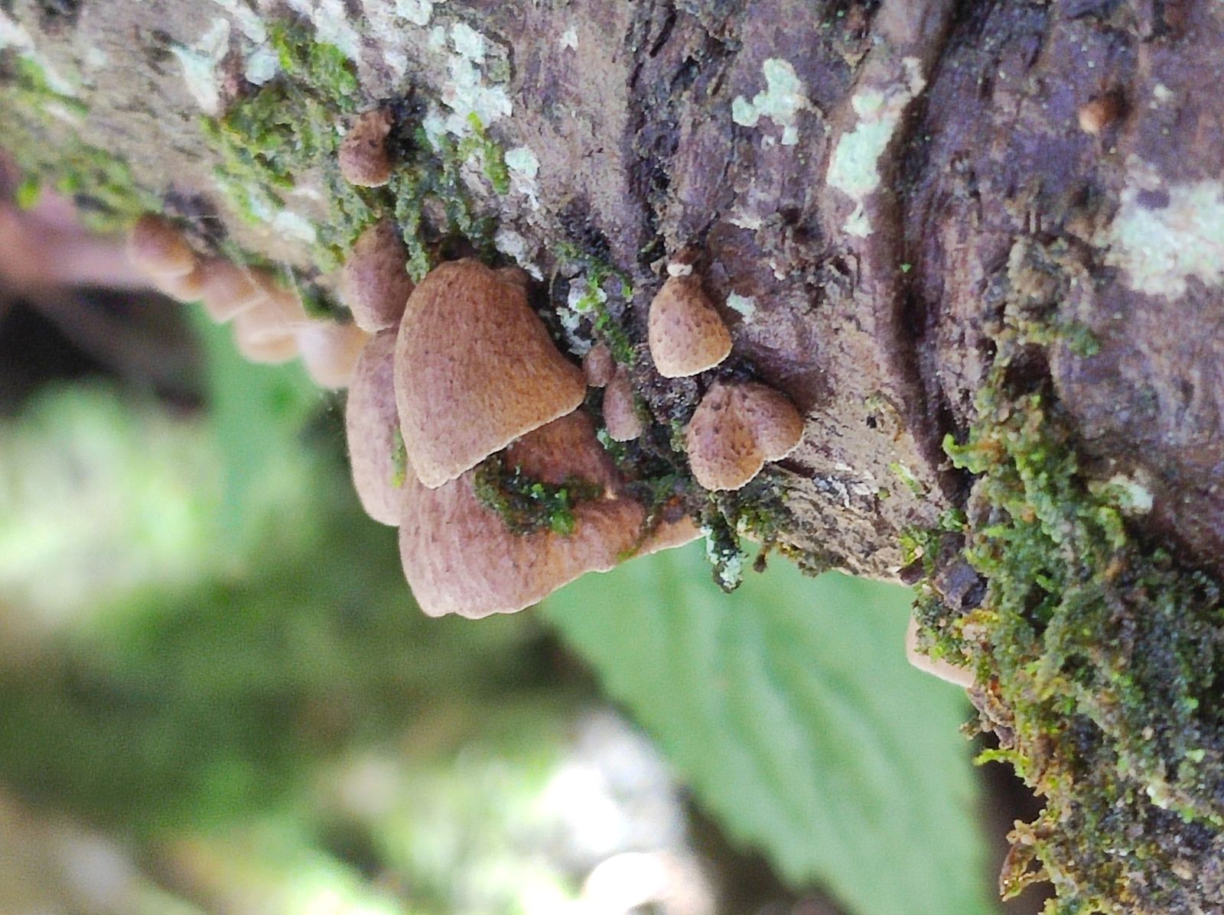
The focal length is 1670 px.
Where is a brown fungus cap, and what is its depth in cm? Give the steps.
Pixel: (502, 556)
Edge pixels: (409, 579), (615, 478)
Apparent size = √((615 − 409)² + (579 − 478)²) = 229 px
True size ≈ 1.8 cm
Distance = focal length × true size / apparent size = 1670 × 1.8 / 229 = 13.1 cm
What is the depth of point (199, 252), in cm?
16.3
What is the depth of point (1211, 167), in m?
0.099
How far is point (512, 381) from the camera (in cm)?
12.4
